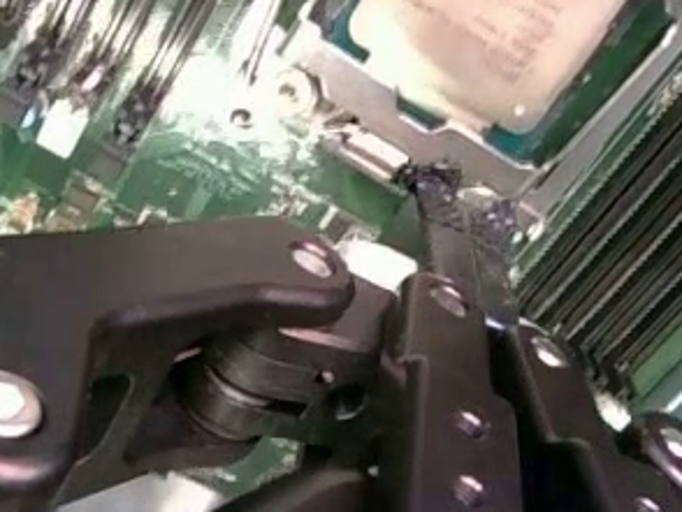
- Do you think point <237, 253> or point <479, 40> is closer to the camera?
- point <237, 253>
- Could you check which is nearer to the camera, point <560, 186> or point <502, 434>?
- point <502, 434>
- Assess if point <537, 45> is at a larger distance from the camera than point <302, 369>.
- yes
